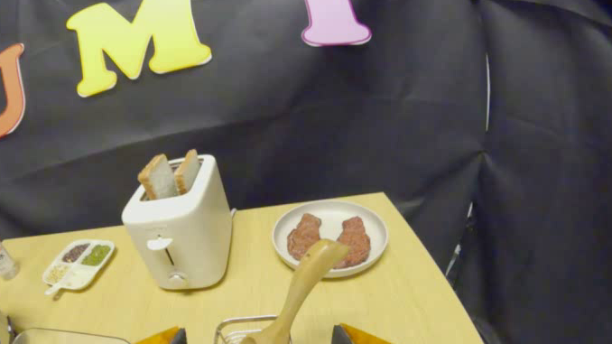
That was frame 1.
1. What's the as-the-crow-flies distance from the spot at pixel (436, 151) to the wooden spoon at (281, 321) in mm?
719 millimeters
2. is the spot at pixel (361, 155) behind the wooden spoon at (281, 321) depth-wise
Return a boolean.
true
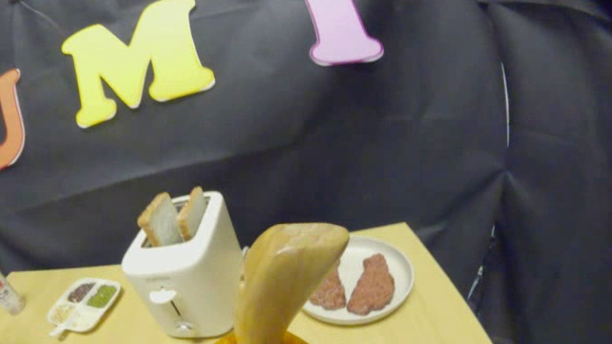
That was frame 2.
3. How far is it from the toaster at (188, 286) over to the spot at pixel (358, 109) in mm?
535 millimeters
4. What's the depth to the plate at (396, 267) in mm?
444 millimeters
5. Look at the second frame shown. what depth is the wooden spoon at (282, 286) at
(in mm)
83 millimeters
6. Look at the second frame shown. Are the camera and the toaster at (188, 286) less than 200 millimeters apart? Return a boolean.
false
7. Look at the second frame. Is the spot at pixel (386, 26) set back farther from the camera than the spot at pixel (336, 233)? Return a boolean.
true
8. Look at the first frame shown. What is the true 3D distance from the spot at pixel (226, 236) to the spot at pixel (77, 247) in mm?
388 millimeters
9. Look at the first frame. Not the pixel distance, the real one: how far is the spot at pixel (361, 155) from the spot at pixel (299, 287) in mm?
567 millimeters
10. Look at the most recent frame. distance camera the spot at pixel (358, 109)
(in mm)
645 millimeters
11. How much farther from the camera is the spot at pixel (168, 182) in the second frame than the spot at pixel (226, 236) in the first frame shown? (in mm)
134 millimeters
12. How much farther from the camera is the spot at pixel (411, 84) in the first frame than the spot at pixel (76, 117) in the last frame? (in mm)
159 millimeters
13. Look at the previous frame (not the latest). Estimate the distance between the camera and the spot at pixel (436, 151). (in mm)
782 millimeters
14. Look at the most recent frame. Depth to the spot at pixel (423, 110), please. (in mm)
663 millimeters
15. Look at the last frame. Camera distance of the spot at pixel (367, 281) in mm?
420 millimeters
